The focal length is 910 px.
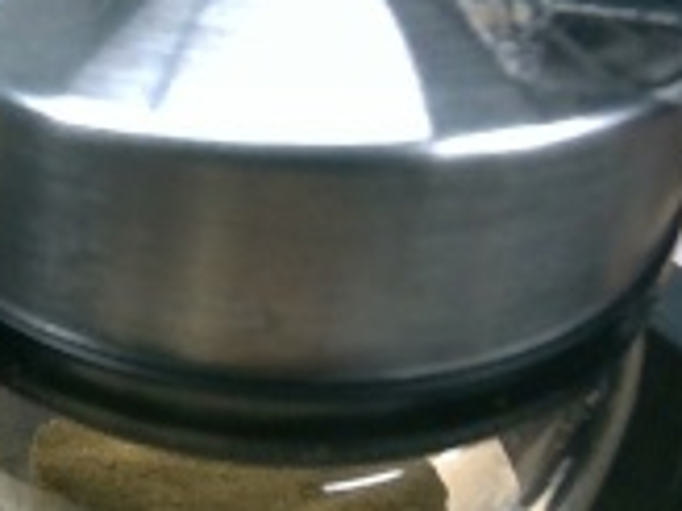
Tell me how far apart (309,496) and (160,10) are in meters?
0.033

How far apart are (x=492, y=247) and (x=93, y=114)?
2.4 cm

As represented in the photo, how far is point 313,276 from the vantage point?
0.053 m

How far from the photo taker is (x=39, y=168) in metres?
0.049

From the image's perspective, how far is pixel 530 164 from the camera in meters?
0.052

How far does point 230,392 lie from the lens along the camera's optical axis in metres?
0.056

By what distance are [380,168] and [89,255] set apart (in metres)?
0.017

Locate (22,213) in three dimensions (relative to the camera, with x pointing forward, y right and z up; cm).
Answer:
(5.1, -1.9, 0.2)

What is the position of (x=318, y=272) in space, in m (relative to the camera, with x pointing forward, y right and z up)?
(0.052, -0.001, -0.001)

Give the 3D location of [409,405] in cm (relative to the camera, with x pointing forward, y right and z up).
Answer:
(6.0, 0.4, -0.9)

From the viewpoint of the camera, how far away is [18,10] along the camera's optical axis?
0.175 ft

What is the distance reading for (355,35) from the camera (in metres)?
0.055

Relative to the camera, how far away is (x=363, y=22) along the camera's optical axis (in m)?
0.057

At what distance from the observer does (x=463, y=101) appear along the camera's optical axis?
5.2cm

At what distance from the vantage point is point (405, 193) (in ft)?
0.166

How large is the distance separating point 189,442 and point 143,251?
14 millimetres
